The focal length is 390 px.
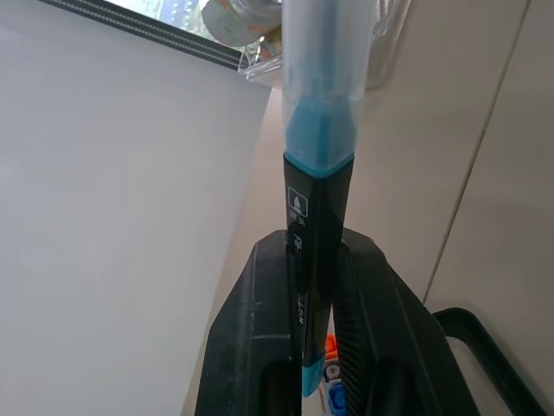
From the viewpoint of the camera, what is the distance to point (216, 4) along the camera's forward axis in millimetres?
307

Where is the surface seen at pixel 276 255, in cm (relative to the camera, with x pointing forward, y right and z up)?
(7.8, 0.0, -1.0)

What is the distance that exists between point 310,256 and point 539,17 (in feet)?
0.571

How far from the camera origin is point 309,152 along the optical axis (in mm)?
66

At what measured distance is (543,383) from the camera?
0.423 feet

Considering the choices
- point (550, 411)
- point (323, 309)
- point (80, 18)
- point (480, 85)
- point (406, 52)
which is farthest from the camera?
point (80, 18)

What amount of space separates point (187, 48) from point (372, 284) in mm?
663

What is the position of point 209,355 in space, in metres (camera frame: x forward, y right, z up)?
(0.061, -0.011, -0.023)

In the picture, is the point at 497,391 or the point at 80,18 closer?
the point at 497,391

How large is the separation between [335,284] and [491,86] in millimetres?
160

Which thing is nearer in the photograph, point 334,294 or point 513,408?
point 334,294

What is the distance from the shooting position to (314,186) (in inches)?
2.69

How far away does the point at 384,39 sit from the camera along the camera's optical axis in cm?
28.2

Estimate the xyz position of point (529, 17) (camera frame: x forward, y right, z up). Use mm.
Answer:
(178, 115, 87)

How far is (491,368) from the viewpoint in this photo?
139 mm

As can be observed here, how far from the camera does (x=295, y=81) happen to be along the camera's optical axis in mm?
63

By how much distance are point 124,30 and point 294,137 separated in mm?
674

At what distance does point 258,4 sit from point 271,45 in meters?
0.055

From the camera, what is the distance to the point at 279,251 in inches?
3.11

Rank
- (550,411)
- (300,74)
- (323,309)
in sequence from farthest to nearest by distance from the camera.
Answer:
(550,411)
(323,309)
(300,74)

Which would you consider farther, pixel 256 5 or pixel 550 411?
pixel 256 5

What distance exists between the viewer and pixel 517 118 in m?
0.172
